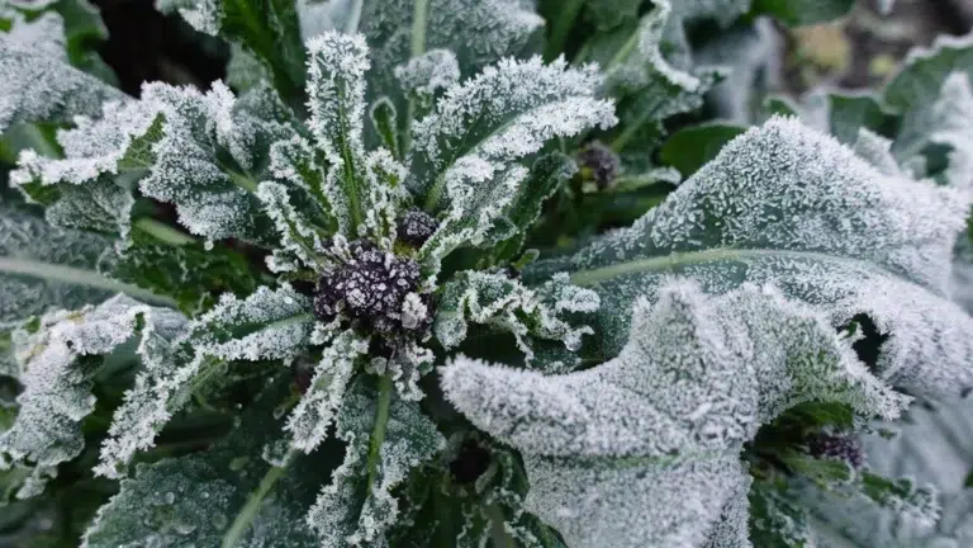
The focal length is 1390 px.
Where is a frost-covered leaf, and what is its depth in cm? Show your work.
Location: (171, 156)
Opposite edges: (19, 161), (267, 154)
Size in pixels = √((267 - 19)² + (161 - 154)²) = 248 px
Real size ≈ 7.3 cm
Distance from the camera = focal length · real size / size in pixels = 1390 · 7.3 / 248 = 40.9 cm
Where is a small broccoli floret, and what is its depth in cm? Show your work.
Location: (375, 292)
Opposite edges: (321, 279), (431, 305)
Size in pixels = √((431 - 321)² + (305 - 279)²) = 113 px
Real size ≈ 3.3 cm
Distance from the camera = focal length · real size / size in pixels = 1390 · 3.3 / 113 = 40.6 cm
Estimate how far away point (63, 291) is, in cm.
48.7
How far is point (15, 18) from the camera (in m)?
0.511
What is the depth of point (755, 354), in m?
0.373
